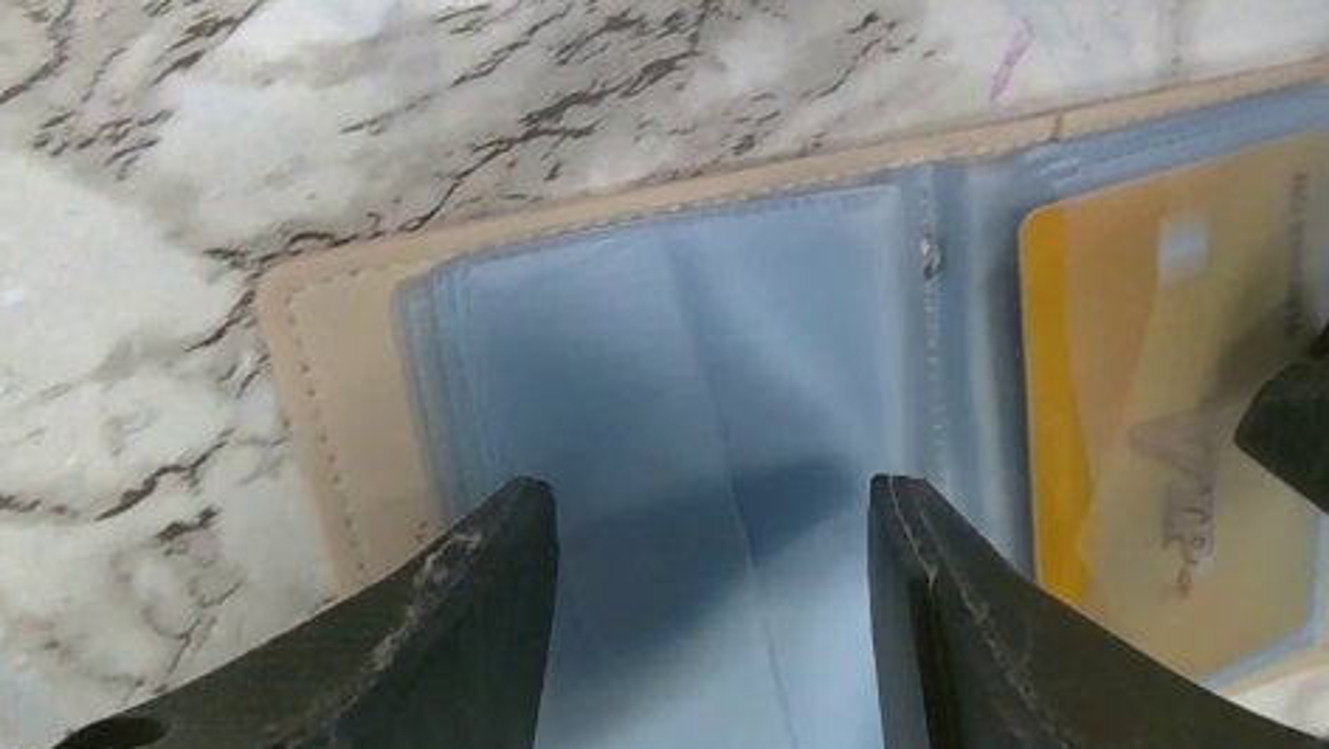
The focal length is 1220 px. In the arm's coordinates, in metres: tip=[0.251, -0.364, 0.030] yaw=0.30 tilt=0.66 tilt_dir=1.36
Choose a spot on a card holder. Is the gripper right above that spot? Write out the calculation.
Card holder: at (702, 361)
Going straight down, the gripper lands at: (687, 465)
Gap right in the image ≈ 0.002 m
Gap up in the image ≈ 0.014 m
Image right, in the arm's axes = (cos(yaw), sin(yaw)) = (cos(0.30), sin(0.30)) = (0.955, 0.296)
Image up, in the arm's axes = (-sin(yaw), cos(yaw)) = (-0.296, 0.955)
Move = gap right × image right + gap up × image up = 0.002 × (0.955, 0.296) + 0.014 × (-0.296, 0.955) = (-0.002, 0.014) m
New position = tip + move = (0.251, -0.364) + (-0.002, 0.014) = (0.249, -0.350) m
Length of the move = √((-0.002)² + 0.014²) = 0.014 m
Lined up (within 0.02 m)? 0.014 < 0.02, so yes
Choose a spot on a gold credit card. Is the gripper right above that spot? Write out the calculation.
Gold credit card: at (1175, 263)
Going straight down, the gripper lands at: (687, 465)
Gap right in the image ≈ 0.072 m
Gap up in the image ≈ 0.023 m
Image right, in the arm's axes = (cos(yaw), sin(yaw)) = (cos(0.30), sin(0.30)) = (0.955, 0.296)
Image up, in the arm's axes = (-sin(yaw), cos(yaw)) = (-0.296, 0.955)
Move = gap right × image right + gap up × image up = 0.072 × (0.955, 0.296) + 0.023 × (-0.296, 0.955) = (0.062, 0.043) m
New position = tip + move = (0.251, -0.364) + (0.062, 0.043) = (0.313, -0.321) m
Length of the move = √(0.062² + 0.043²) = 0.075 m
Lined up (within 0.02 m)? 0.075 ≥ 0.02, so no
